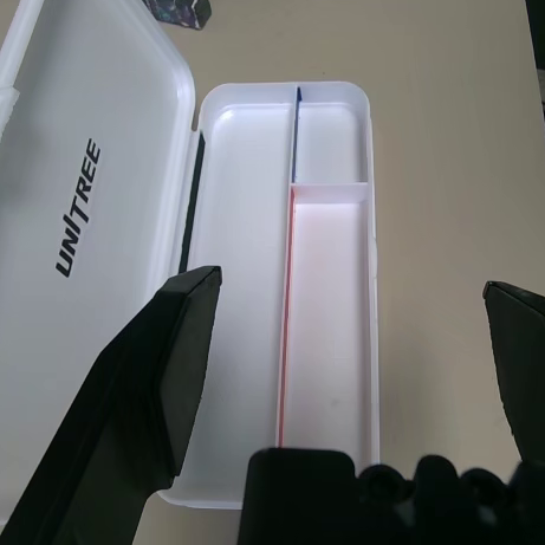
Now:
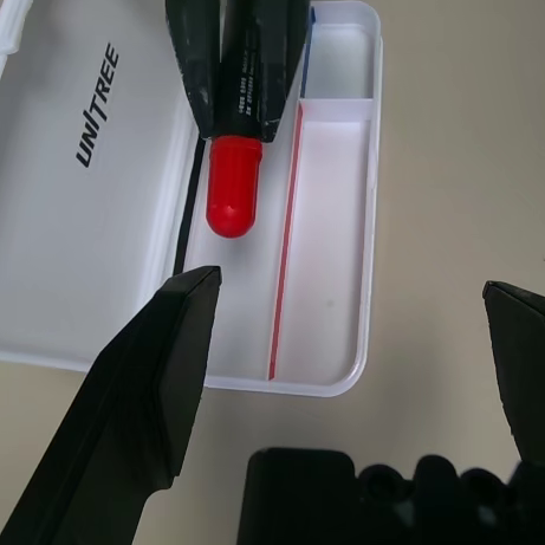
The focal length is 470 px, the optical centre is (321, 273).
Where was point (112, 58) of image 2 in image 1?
[94, 154]
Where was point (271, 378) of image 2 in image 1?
hidden
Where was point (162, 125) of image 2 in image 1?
[146, 217]
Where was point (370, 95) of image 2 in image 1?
[363, 176]
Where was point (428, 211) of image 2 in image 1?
[430, 295]
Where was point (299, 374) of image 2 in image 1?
hidden
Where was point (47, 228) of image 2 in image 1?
[24, 354]
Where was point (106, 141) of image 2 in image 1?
[89, 243]
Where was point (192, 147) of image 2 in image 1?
[178, 236]
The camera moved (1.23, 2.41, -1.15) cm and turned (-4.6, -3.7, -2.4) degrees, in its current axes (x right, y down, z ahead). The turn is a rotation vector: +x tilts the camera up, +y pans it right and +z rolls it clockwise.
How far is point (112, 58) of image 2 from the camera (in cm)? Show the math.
In image 1: (94, 154)
Lens distortion: small
With the camera's turn undone = (94, 154) rotated by (4.6, 3.7, 2.4) degrees = (131, 108)
Shift in y = 108 − 58 = 50 px
Pixels from centre = 108 − 273 = -165 px
Depth = (focal length × move down − pixels from centre × move ahead) ÷ shift = (470 × 2.41 − (-165) × (-1.15)) ÷ 50 = (1132.7 − 189.75) ÷ 50 = 942.95 ÷ 50 = 18.9 cm
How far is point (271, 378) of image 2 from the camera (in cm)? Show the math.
In image 1: hidden, so can't triangulate
Depth by eye ≈ 19.1 cm
